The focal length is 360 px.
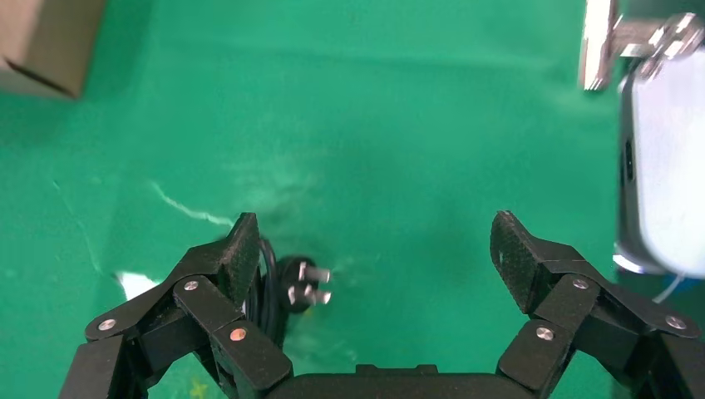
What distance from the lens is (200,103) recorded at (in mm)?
272

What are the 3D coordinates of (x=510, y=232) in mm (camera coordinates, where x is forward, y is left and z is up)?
(139, -60, -11)

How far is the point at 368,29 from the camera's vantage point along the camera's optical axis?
272mm

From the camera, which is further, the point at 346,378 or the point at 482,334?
the point at 482,334

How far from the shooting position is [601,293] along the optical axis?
0.349 feet

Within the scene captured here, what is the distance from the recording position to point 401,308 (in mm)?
246

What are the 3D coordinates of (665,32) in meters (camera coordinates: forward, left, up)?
(0.257, -0.223, 0.123)

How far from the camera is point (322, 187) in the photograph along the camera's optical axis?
259 mm

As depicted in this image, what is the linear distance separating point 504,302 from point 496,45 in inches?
7.29

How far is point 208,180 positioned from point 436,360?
0.204m

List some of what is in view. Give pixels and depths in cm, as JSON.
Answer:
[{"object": "plug", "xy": [306, 283], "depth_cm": 22.7}]

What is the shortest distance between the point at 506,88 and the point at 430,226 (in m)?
0.116

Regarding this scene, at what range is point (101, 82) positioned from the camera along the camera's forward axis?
0.915ft

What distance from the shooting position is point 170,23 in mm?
282

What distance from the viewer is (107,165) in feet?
0.887

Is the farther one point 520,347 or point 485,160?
point 485,160

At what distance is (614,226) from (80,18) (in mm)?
414
